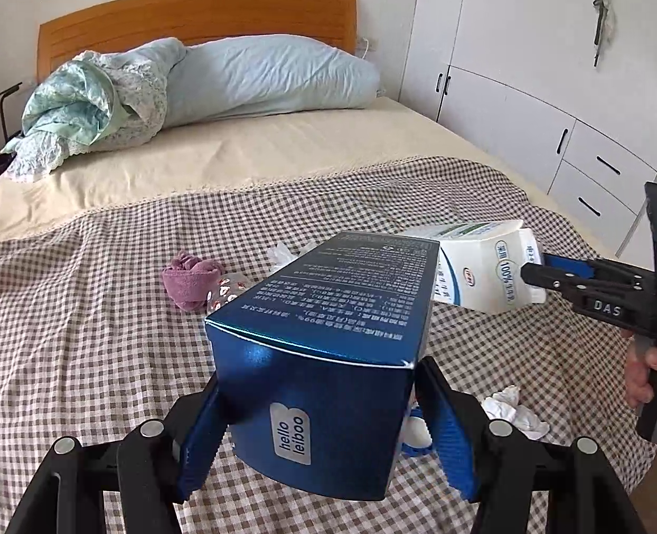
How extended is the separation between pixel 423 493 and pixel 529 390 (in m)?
0.207

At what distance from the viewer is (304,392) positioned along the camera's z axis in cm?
8.7

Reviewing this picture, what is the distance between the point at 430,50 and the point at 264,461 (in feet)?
7.118

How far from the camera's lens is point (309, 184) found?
2.143 feet

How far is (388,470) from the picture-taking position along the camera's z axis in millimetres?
90

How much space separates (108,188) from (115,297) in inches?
15.74

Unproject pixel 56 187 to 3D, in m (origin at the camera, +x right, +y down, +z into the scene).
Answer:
(-0.697, -0.216, 0.600)

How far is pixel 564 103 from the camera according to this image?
98.1cm

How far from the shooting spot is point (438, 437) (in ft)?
0.276

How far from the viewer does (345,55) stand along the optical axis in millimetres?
1078

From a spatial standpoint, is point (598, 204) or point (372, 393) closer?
point (372, 393)

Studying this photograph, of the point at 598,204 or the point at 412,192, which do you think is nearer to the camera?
the point at 412,192

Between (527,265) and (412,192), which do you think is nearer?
(527,265)

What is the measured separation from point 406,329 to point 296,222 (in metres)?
0.478

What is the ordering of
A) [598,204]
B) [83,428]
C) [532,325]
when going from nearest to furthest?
[83,428], [532,325], [598,204]

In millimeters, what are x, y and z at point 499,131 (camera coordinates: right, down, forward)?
(858, -687, 1371)

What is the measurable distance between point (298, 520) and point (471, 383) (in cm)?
24.8

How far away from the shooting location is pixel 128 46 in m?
1.073

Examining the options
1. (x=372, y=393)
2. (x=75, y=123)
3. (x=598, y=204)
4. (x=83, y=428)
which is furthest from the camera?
(x=598, y=204)

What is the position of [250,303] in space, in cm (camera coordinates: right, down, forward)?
(-2.6, 1.2, 10.5)

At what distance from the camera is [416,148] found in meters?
0.922

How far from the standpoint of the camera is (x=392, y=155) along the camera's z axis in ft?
2.791

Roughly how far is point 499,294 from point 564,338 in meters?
0.278
